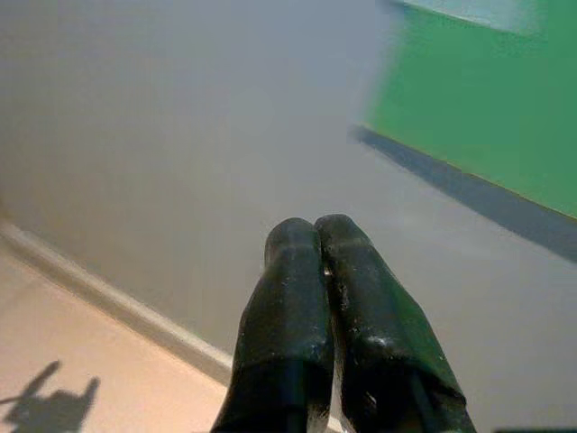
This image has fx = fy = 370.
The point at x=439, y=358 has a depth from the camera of 0.061 m.
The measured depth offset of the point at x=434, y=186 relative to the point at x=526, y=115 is 0.059 m.
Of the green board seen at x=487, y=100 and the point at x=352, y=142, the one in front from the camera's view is the green board seen at x=487, y=100.
